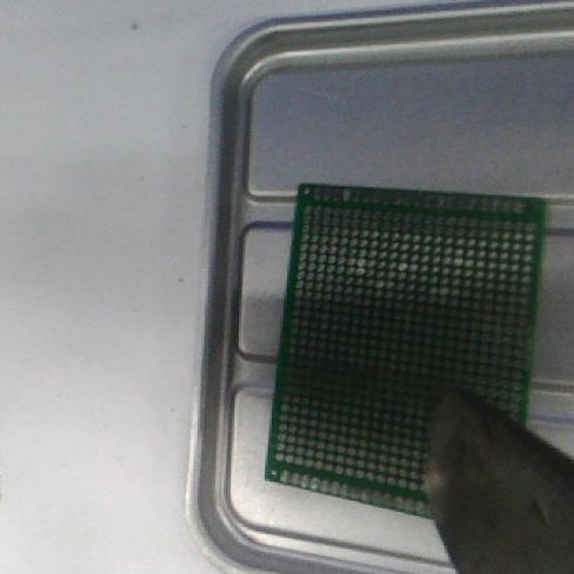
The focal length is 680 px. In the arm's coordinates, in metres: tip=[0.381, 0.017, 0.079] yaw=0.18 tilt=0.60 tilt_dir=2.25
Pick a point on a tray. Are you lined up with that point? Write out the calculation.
Tray: at (487, 98)
Going straight down, the gripper lands at: (293, 422)
Gap right in the picture ≈ 0.053 m
Gap up in the picture ≈ 0.080 m
Picture right, in the arm's axes = (cos(yaw), sin(yaw)) = (cos(0.18), sin(0.18)) = (0.984, 0.179)
Picture up, in the arm's axes = (-sin(yaw), cos(yaw)) = (-0.179, 0.984)
Move = gap right × picture right + gap up × picture up = 0.053 × (0.984, 0.179) + 0.080 × (-0.179, 0.984) = (0.038, 0.088) m
Target = tip + move = (0.381, 0.017) + (0.038, 0.088) = (0.419, 0.105) m
Length of the move = √(0.038² + 0.088²) = 0.096 m
Lined up (within 0.02 m)? 0.096 ≥ 0.02, so no
